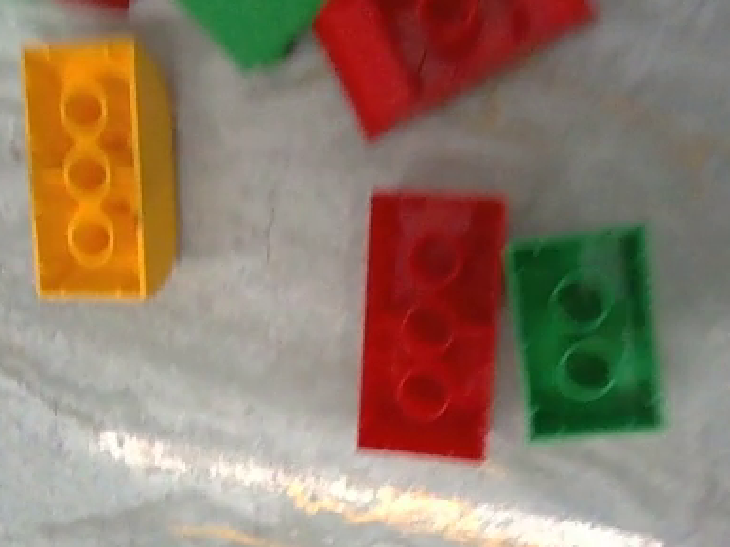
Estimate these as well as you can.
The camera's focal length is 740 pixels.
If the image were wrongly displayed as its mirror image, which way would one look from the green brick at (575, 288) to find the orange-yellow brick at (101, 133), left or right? Right
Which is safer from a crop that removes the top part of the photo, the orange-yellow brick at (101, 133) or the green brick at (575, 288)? The green brick
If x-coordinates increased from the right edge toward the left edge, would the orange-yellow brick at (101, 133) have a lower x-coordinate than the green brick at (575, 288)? No
